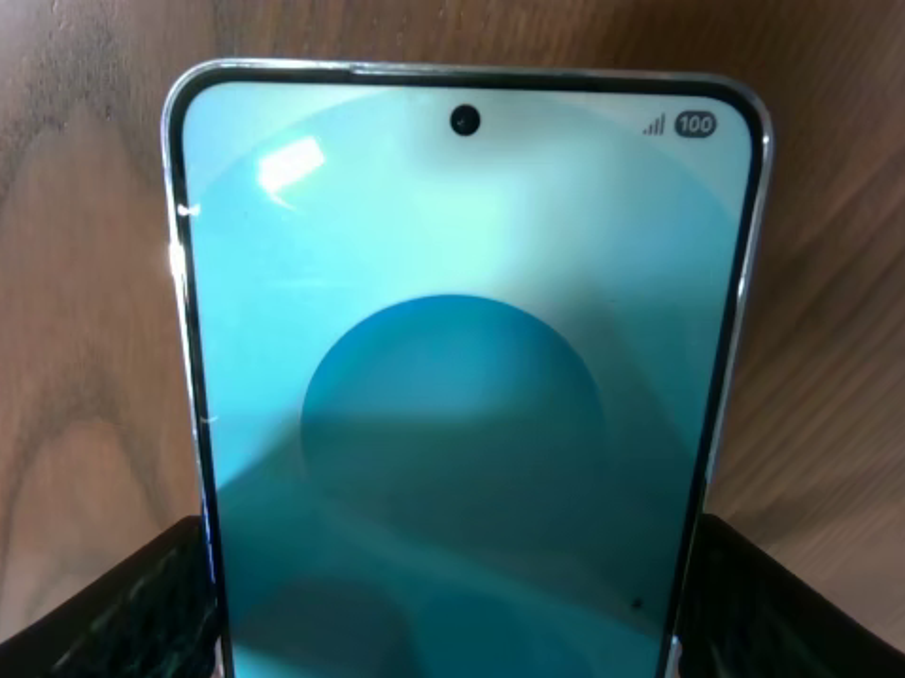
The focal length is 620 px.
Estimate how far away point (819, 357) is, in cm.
22.9
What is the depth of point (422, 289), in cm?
7.7
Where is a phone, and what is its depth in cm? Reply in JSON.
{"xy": [463, 233], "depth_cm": 7.4}
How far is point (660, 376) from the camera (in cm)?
8.0
